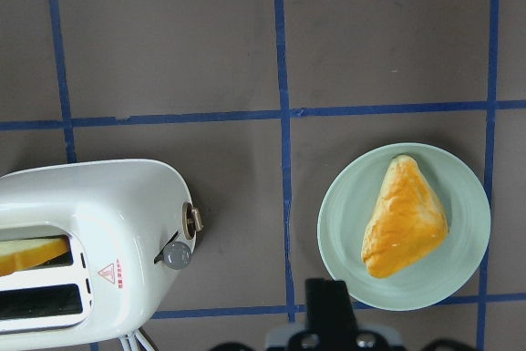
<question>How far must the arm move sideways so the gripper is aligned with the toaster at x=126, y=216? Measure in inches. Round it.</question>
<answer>For the toaster at x=126, y=216: 6 inches to the left.</answer>
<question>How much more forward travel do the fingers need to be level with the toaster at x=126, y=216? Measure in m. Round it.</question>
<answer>It's 0.18 meters.</answer>
